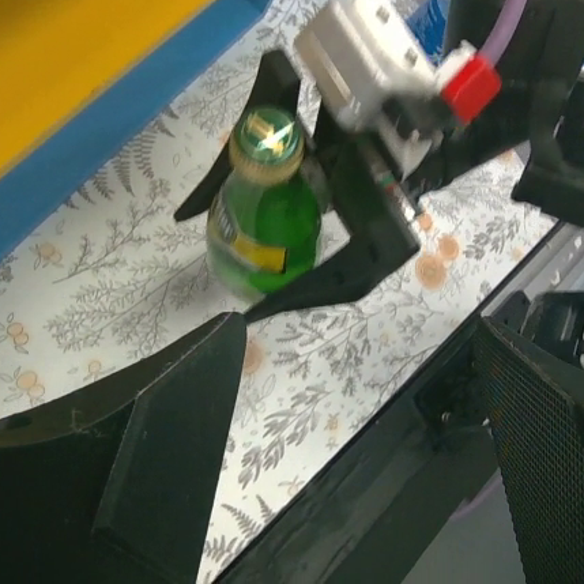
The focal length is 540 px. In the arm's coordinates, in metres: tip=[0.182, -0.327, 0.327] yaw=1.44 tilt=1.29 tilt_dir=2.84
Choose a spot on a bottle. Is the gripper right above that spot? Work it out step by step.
Bottle: at (264, 215)
Where the gripper would land: (145, 412)
Error right in the image ≈ 0.003 m
Error up in the image ≈ 0.073 m
Image right, in the arm's axes = (cos(yaw), sin(yaw)) = (cos(1.44), sin(1.44)) = (0.130, 0.991)
Image up, in the arm's axes = (-sin(yaw), cos(yaw)) = (-0.991, 0.130)
Move = error right · image right + error up · image up = 0.003 · (0.130, 0.991) + 0.073 · (-0.991, 0.130) = (-0.072, 0.012) m
Target = tip + move = (0.182, -0.327) + (-0.072, 0.012) = (0.110, -0.315) m
Length of the move = √((-0.072)² + 0.012²) = 0.073 m
Lined up (within 0.02 m)? 0.073 ≥ 0.02, so no
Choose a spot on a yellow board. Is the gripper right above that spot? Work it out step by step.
Yellow board: at (46, 15)
Where the gripper would land: (145, 412)
Error right in the image ≈ -0.109 m
Error up in the image ≈ 0.198 m
Image right, in the arm's axes = (cos(yaw), sin(yaw)) = (cos(1.44), sin(1.44)) = (0.130, 0.991)
Image up, in the arm's axes = (-sin(yaw), cos(yaw)) = (-0.991, 0.130)
Move = error right · image right + error up · image up = -0.109 · (0.130, 0.991) + 0.198 · (-0.991, 0.130) = (-0.210, -0.082) m
Target = tip + move = (0.182, -0.327) + (-0.210, -0.082) = (-0.028, -0.409) m
Length of the move = √((-0.210)² + (-0.082)²) = 0.225 m
Lined up (within 0.02 m)? 0.225 ≥ 0.02, so no
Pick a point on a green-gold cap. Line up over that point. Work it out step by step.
Green-gold cap: at (267, 142)
Where the gripper would land: (145, 412)
Error right in the image ≈ -0.016 m, after correcting for the viewing angle (in raw pixels, the point is right of the landing spot)
Error up in the image ≈ 0.078 m
Image right, in the arm's axes = (cos(yaw), sin(yaw)) = (cos(1.44), sin(1.44)) = (0.130, 0.991)
Image up, in the arm's axes = (-sin(yaw), cos(yaw)) = (-0.991, 0.130)
Move = error right · image right + error up · image up = -0.016 · (0.130, 0.991) + 0.078 · (-0.991, 0.130) = (-0.079, -0.006) m
Target = tip + move = (0.182, -0.327) + (-0.079, -0.006) = (0.103, -0.333) m
Length of the move = √((-0.079)² + (-0.006)²) = 0.079 m
Lined up already (within 0.02 m)? 0.079 ≥ 0.02, so no
